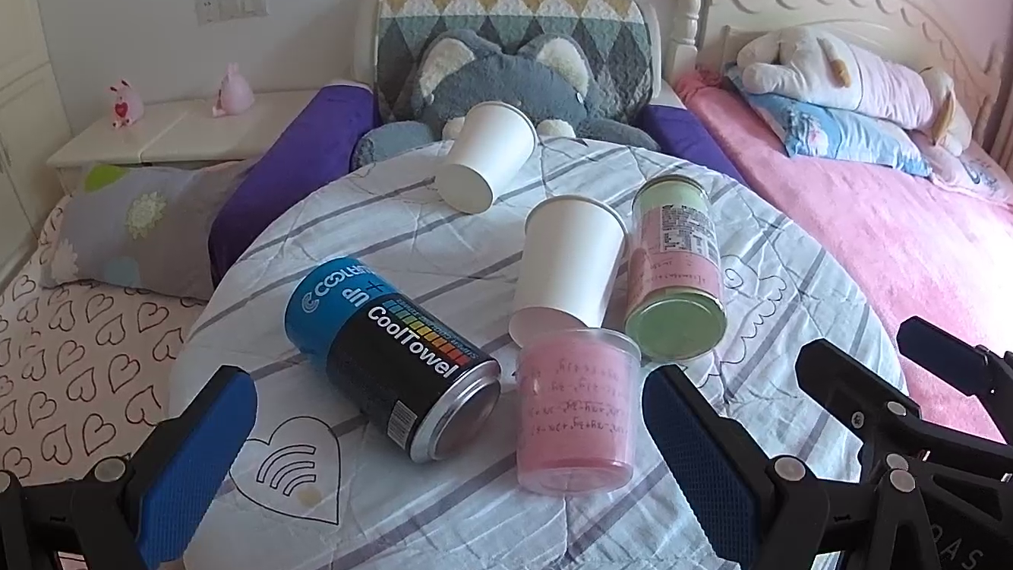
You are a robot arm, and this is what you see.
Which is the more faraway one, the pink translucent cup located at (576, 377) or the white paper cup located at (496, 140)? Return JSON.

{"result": "white paper cup"}

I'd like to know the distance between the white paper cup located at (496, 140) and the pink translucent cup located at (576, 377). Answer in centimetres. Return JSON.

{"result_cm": 24.1}

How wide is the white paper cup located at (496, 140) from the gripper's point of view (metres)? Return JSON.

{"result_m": 0.059}

